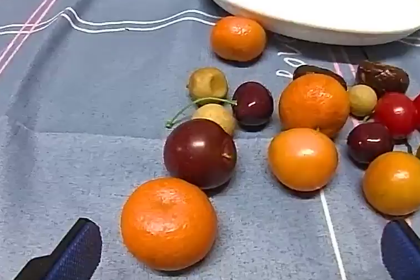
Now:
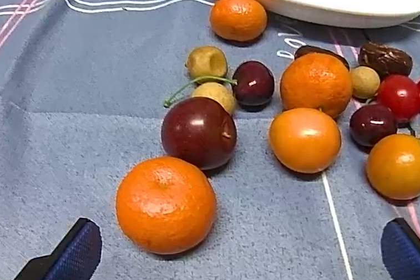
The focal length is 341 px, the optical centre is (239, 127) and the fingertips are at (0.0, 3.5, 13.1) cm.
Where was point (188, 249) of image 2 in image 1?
[190, 266]
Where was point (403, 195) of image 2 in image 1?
[399, 211]
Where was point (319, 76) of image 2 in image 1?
[317, 96]
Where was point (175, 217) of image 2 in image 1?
[177, 235]
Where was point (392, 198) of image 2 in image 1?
[388, 214]
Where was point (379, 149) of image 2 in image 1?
[375, 167]
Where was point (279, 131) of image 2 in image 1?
[277, 151]
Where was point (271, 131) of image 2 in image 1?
[270, 151]
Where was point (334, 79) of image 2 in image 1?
[331, 99]
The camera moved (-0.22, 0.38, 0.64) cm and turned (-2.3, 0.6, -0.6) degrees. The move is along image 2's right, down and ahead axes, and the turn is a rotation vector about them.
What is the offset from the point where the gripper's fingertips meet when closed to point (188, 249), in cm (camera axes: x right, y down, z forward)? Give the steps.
Same point in image 1: (190, 266)
Lens distortion: too large to triangulate
Estimated depth ≈ 14.1 cm
Right of the camera ≈ -2.2 cm
Down from the camera ≈ 5.3 cm
Offset = (right, down, depth) - fingertips = (-2.2, 5.3, 14.1) - (0.0, 3.5, 13.1) = (-2.2, 1.8, 1.0) cm
Between the fingers? no
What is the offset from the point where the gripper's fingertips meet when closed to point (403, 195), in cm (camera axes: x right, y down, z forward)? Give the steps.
Same point in image 1: (399, 211)
Lens distortion: large, but it has little effect on this depth
Corrected for the turn = (399, 211) rotated by (2.3, -0.6, 0.6) degrees = (392, 198)
Disparity in x = 392 - 403 = -11 px
Pixels from centre = 392 - 239 = 153 px
Depth = (focal length * move right - pixels from centre * move ahead) / disparity = (341 * (-0.22) - 153 * 0.64) / (-11) = (-75.02 - 97.92) / (-11) = -172.94 / (-11) = 15.7 cm
Right of the camera ≈ 8.3 cm
Down from the camera ≈ 3.4 cm
Offset = (right, down, depth) - fingertips = (8.3, 3.4, 15.7) - (0.0, 3.5, 13.1) = (8.3, -0.1, 2.6) cm
Between the fingers? no
